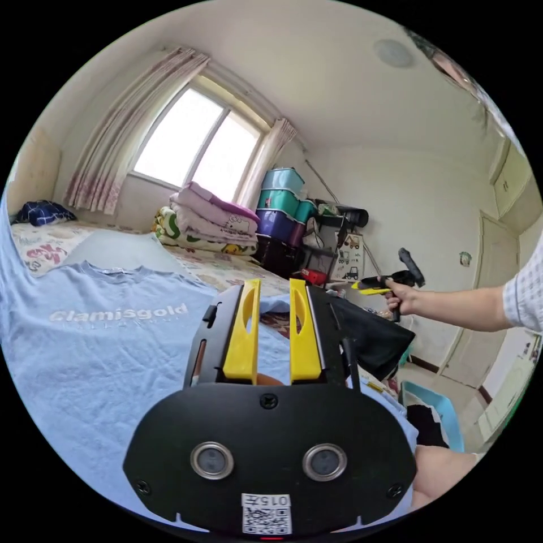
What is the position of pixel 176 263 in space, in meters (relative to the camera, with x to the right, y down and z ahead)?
(-0.478, -0.066, 0.698)

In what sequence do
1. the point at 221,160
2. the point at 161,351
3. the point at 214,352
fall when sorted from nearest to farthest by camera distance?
the point at 214,352
the point at 161,351
the point at 221,160

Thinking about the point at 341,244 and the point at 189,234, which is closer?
the point at 189,234

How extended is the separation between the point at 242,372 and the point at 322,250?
2203 mm

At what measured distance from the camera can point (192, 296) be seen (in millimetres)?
407

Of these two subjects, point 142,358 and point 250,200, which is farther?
point 250,200

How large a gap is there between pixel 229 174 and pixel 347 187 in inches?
72.11

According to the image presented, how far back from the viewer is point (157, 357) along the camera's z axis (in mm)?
178

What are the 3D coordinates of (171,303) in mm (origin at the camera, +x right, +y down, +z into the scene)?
(-246, 64, 334)

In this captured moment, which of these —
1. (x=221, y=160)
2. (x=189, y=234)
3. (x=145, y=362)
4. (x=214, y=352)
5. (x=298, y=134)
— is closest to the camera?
(x=214, y=352)

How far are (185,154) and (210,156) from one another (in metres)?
0.351

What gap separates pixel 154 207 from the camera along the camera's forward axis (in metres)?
1.313

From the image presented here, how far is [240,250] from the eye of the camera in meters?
1.525

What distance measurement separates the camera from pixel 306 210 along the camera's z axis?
6.889 ft

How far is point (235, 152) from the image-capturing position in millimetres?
1868

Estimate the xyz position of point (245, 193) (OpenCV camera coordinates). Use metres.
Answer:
(-0.375, -1.152, 2.000)

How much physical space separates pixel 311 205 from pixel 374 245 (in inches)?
41.43

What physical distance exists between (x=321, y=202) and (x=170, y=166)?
2.151 m

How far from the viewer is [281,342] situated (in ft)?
1.197

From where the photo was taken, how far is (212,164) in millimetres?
1734

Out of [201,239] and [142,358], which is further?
[201,239]

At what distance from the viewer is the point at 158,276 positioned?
17.16 inches

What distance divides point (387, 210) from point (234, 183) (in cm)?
223.6
